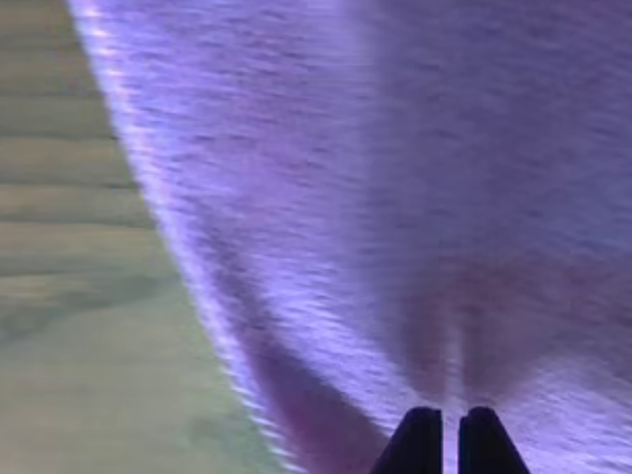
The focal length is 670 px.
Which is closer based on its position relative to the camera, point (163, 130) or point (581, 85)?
point (581, 85)

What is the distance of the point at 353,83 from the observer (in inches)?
3.71

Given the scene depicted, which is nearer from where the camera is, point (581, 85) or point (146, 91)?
point (581, 85)

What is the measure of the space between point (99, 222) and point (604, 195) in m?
0.081

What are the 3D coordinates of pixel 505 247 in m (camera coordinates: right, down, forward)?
(0.028, 0.002, 0.095)

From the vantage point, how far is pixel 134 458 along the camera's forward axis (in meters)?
0.137

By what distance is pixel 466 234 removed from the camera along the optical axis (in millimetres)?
96

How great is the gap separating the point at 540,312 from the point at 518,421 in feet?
0.067

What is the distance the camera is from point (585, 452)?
10.3 centimetres

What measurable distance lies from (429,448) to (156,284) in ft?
0.193

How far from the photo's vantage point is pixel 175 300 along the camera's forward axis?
0.120 m

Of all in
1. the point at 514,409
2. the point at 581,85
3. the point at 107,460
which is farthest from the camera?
the point at 107,460

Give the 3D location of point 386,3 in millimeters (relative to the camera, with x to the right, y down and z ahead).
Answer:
(10, -32, 88)

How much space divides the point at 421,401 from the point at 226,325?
3.5cm

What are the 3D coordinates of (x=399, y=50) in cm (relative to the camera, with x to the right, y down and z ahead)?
(1.1, -2.6, 9.0)

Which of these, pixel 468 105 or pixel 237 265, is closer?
pixel 468 105

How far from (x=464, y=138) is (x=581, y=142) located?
0.016m

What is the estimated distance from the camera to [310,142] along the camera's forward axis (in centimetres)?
10.0

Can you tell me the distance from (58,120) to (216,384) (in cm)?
5.1

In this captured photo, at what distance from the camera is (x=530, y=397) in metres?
0.103

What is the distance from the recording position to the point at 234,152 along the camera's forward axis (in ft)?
0.342

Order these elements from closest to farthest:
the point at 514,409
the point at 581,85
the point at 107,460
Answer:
the point at 581,85 < the point at 514,409 < the point at 107,460

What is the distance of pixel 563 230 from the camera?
91 millimetres
